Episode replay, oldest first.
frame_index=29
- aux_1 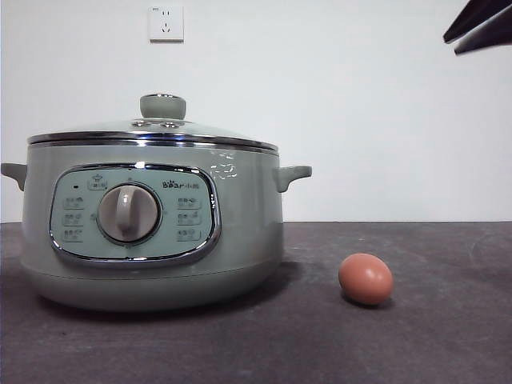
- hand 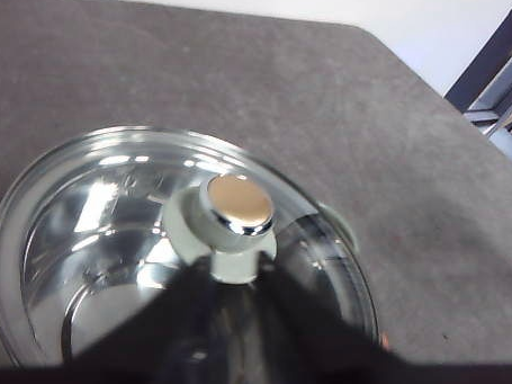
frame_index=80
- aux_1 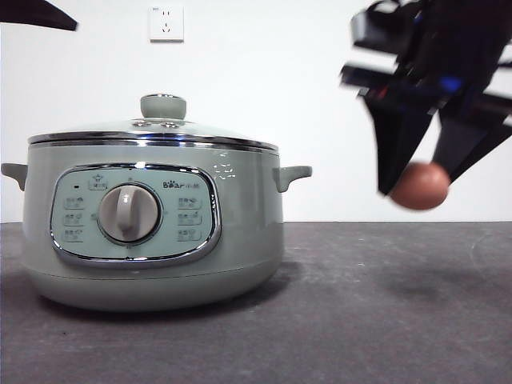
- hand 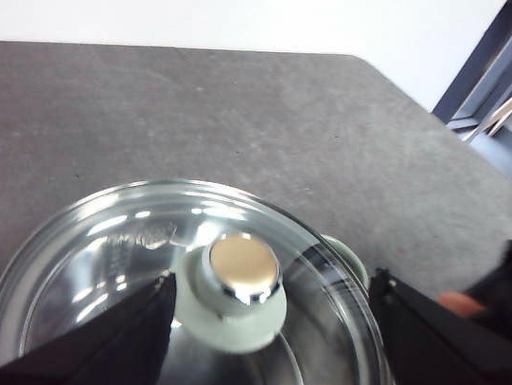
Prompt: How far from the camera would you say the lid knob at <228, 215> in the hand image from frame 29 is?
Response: Around 10.8 in.

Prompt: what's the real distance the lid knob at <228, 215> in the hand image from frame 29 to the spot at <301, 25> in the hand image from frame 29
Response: Around 32.2 in.

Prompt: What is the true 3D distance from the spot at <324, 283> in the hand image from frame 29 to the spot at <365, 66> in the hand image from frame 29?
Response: Around 27.8 in.

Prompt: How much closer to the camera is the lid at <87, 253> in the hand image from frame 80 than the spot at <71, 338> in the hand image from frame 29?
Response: 2.6 in.

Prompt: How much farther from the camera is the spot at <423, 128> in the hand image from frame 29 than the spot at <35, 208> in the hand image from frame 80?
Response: 18.1 in.

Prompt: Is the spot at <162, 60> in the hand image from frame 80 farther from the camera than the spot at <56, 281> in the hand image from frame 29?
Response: Yes.

